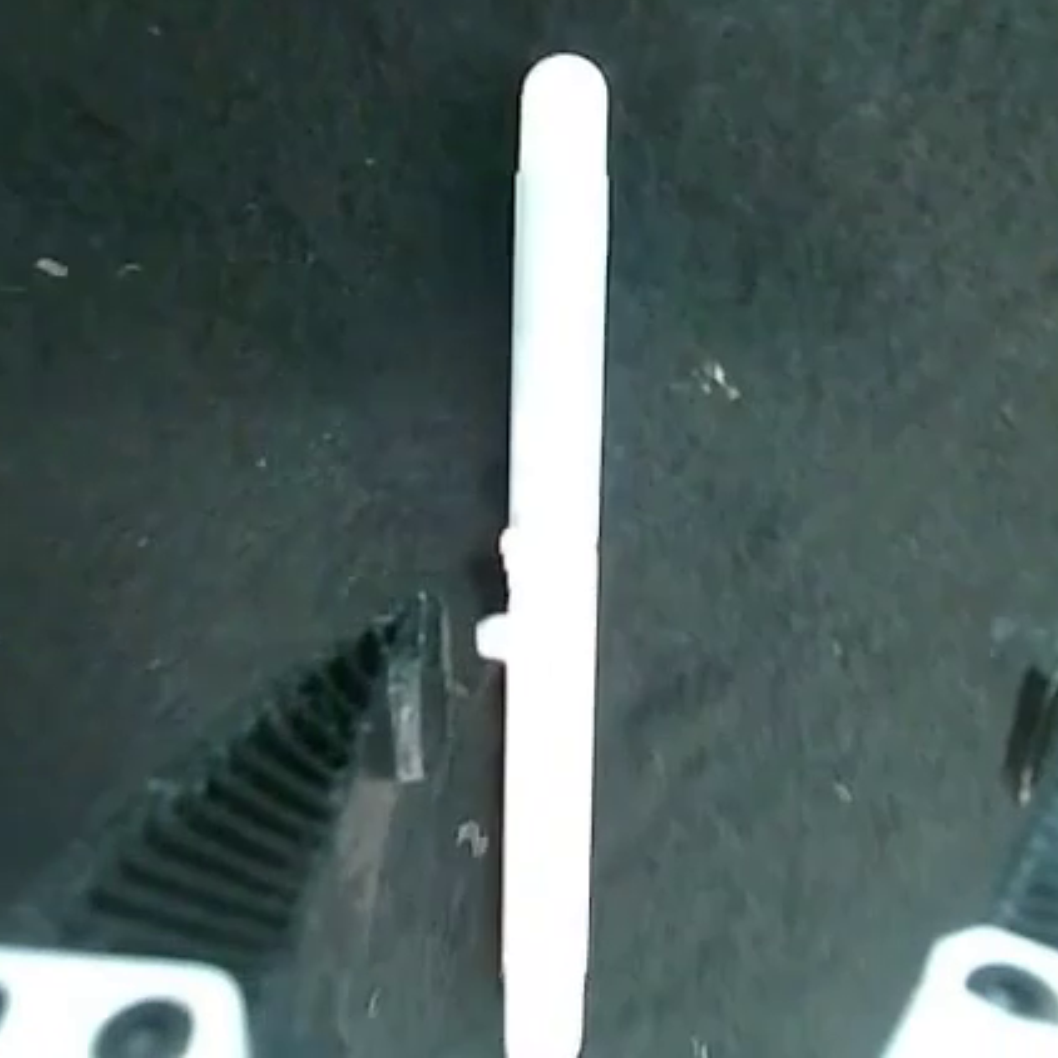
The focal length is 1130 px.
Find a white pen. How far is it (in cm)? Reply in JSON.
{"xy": [545, 633], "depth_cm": 16.2}
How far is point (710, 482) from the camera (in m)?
0.171
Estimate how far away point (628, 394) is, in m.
0.167
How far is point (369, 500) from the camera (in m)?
0.162
